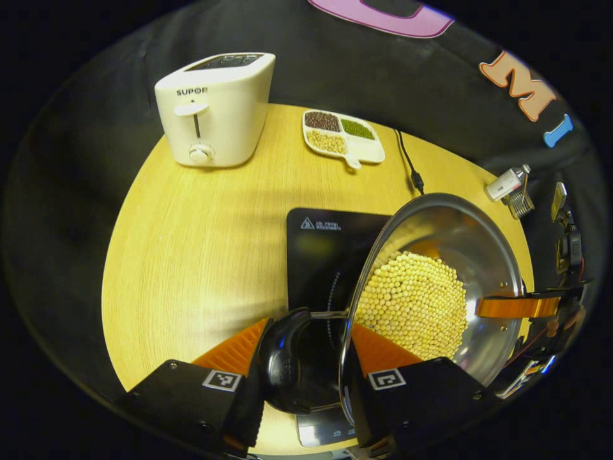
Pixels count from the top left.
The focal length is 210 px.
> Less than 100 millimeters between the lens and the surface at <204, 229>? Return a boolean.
false
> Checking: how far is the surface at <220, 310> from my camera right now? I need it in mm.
Somewhere near 183 millimeters.
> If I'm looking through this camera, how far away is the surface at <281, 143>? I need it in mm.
Estimated at 307 millimeters.
